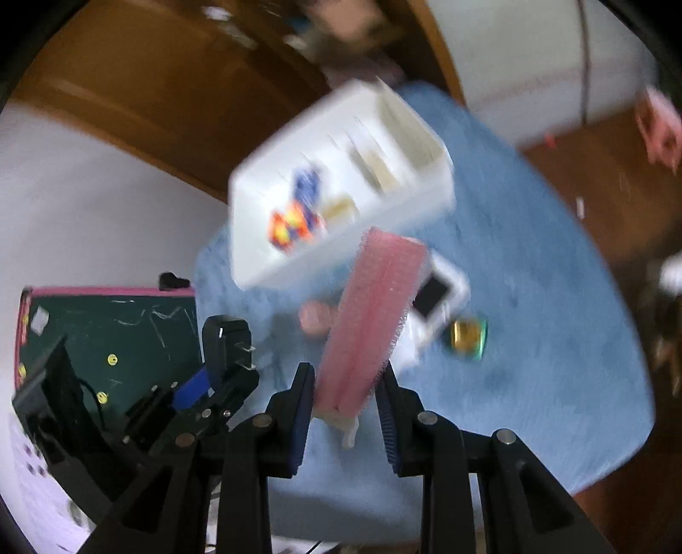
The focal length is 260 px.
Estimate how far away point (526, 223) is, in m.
0.231
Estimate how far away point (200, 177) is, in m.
1.184
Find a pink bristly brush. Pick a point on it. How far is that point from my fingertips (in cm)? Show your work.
Where the fingertips would meet: pixel (347, 374), depth: about 12.9 cm
Pink bristly brush: pixel (384, 279), depth: about 10.0 cm
Ahead = object depth - fingertip depth = 10.0 - 12.9 = -2.9 cm
Right of the fingertips: about 1.4 cm
Down from the fingertips: about -4.5 cm
Total distance = sqrt(ahead^2 + right^2 + down^2) = sqrt((-2.9)^2 + 1.4^2 + (-4.5)^2) = 5.5 cm
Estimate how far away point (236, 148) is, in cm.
111.8
